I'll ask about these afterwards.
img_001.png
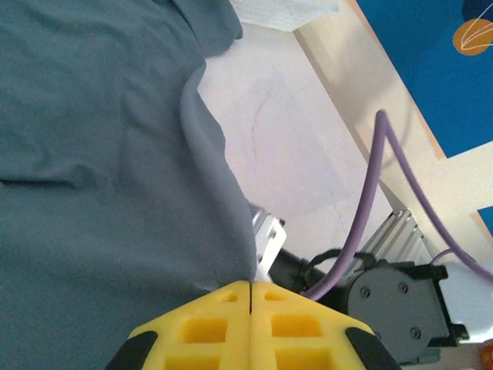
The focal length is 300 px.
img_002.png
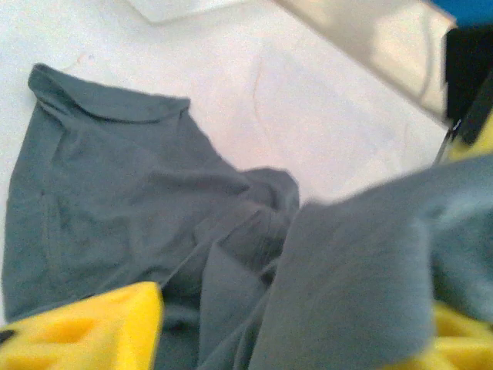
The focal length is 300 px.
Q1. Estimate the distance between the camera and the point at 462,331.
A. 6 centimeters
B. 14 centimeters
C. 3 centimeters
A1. A.

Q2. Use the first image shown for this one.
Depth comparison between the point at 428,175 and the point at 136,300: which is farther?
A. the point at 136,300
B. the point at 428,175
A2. B.

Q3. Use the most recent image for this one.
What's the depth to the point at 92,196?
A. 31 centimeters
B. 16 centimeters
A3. A.

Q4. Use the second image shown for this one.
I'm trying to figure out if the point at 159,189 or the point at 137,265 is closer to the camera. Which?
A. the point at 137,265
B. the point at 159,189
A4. A.

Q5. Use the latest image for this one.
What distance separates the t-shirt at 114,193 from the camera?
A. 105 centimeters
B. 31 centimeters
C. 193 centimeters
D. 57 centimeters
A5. B.

